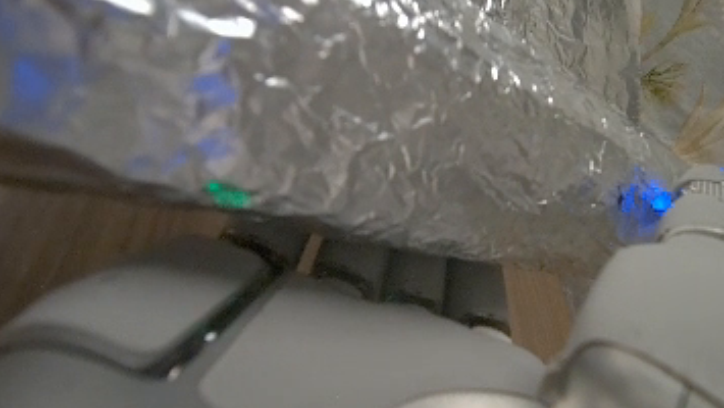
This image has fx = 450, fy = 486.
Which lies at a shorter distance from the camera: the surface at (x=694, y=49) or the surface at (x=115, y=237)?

surface at (x=115, y=237)

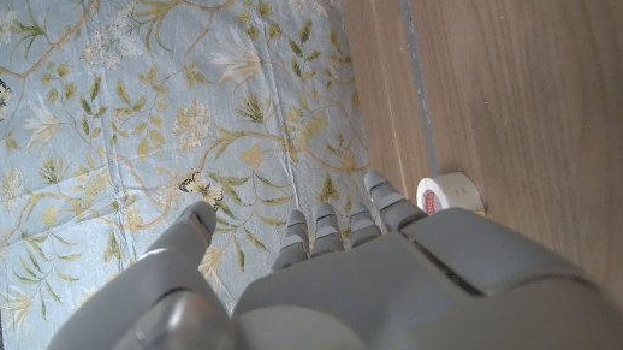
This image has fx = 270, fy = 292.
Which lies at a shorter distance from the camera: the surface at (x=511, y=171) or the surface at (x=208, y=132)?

surface at (x=511, y=171)

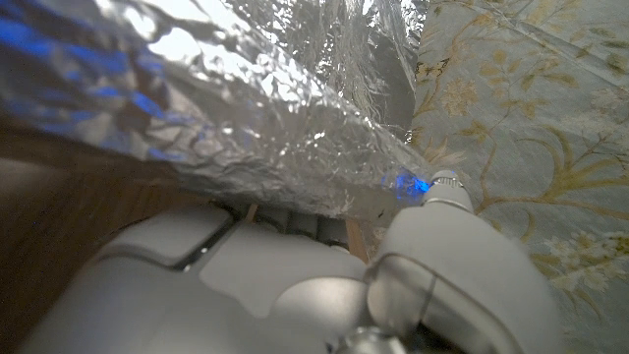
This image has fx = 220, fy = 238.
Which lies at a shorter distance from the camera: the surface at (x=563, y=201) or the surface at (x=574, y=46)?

surface at (x=563, y=201)

